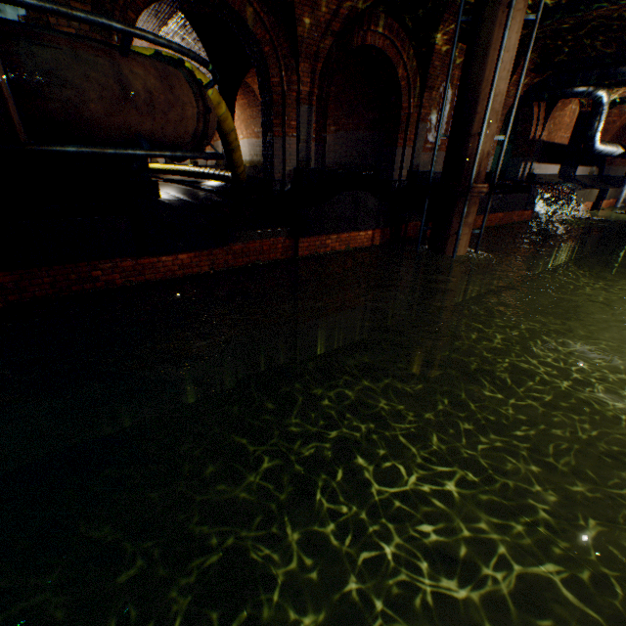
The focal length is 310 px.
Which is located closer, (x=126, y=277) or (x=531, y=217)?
(x=126, y=277)

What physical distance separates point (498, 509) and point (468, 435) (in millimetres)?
2041

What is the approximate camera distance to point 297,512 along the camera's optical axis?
609 cm

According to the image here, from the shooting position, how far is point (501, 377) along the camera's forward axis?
10.3 meters

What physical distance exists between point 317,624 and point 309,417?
3.84 meters

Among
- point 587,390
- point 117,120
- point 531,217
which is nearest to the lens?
point 117,120

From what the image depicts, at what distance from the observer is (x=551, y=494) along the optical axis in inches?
264

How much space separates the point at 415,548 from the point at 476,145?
8.18 meters

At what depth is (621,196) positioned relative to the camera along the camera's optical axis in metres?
21.0

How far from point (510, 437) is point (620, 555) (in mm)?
2785

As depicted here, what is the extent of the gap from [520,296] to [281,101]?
1395 centimetres

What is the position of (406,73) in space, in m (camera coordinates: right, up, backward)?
(3.02, 7.72, -10.11)

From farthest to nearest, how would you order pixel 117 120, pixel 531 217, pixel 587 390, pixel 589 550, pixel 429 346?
pixel 531 217 > pixel 587 390 > pixel 429 346 > pixel 589 550 > pixel 117 120

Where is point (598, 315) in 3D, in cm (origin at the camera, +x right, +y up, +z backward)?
(1377, -12, -1512)

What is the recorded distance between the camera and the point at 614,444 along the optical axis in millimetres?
7957

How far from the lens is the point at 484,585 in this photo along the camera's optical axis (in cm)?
521

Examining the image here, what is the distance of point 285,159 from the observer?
28.7ft

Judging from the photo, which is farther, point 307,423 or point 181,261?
point 307,423

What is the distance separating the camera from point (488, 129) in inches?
273

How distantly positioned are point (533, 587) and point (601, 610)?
86cm

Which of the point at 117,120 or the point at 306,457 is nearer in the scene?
the point at 117,120

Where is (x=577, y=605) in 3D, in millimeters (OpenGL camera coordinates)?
(4157, -4603, -4918)

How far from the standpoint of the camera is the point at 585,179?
21969 millimetres
